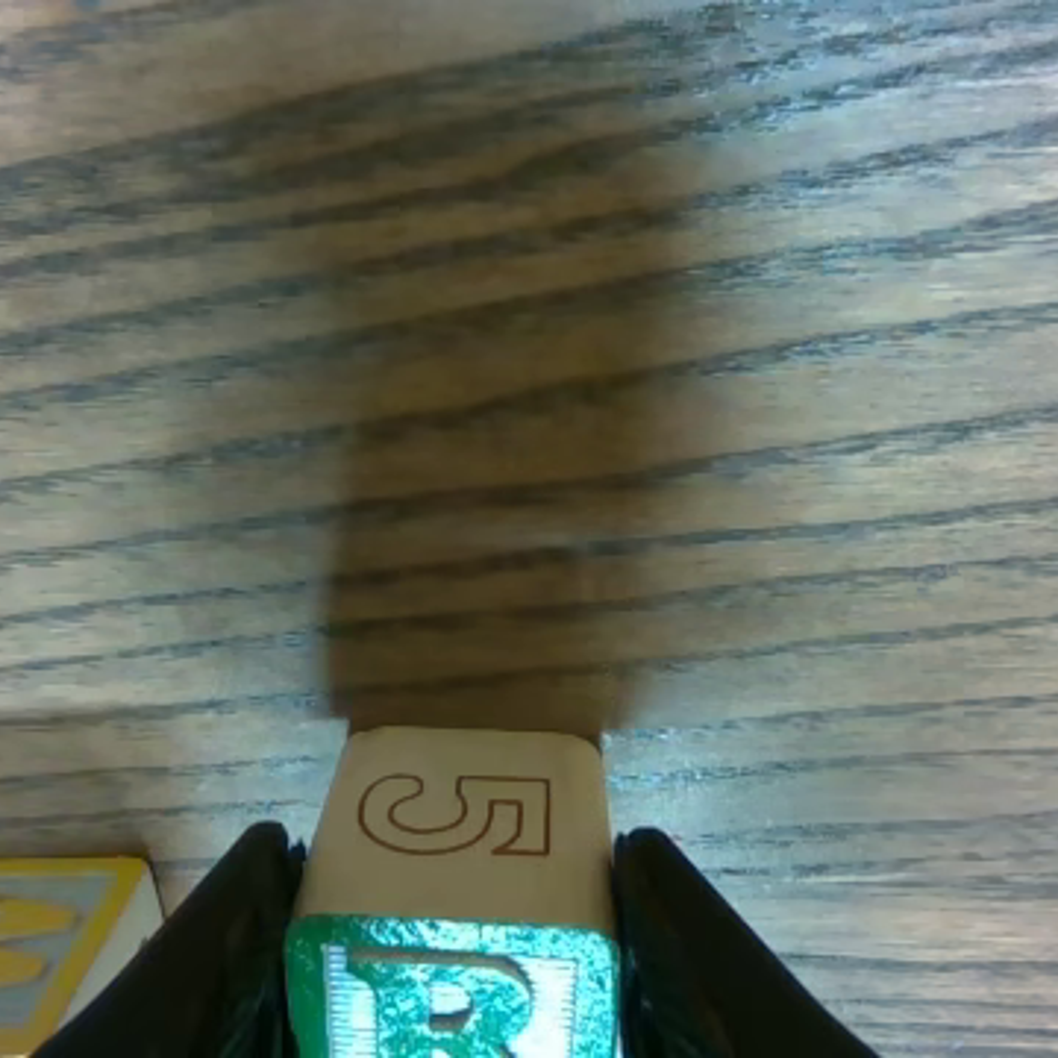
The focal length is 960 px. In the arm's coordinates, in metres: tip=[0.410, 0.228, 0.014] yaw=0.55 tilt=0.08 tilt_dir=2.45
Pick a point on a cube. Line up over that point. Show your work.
Cube: pixel (448, 818)
Spot straight below the gripper: (483, 874)
Error right in the picture ≈ -0.003 m
Error up in the picture ≈ 0.004 m
Picture right, in the arm's axes = (cos(yaw), sin(yaw)) = (cos(0.55), sin(0.55)) = (0.853, 0.523)
Picture up, in the arm's axes = (-sin(yaw), cos(yaw)) = (-0.523, 0.853)
Move = error right × picture right + error up × picture up = -0.003 × (0.853, 0.523) + 0.004 × (-0.523, 0.853) = (-0.005, 0.002) m
Target = tip + move = (0.410, 0.228) + (-0.005, 0.002) = (0.405, 0.230) m
Length of the move = √((-0.005)² + 0.002²) = 0.005 m
Lined up already (within 0.02 m)? 0.005 < 0.02, so yes
